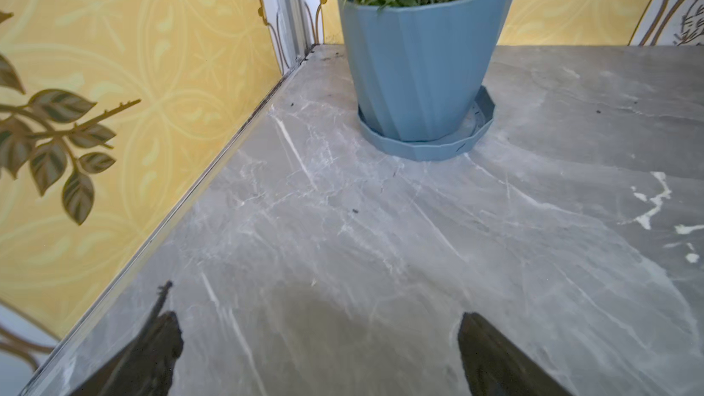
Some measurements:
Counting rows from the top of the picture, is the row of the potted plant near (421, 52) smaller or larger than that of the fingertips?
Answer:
The row number is smaller for the potted plant near (421, 52).
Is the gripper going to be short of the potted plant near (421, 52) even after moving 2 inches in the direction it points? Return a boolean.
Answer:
True
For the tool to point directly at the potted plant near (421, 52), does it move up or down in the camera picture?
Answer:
Needs to go up.
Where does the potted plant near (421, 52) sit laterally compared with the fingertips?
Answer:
2.9 inches right to line up with the potted plant near (421, 52).
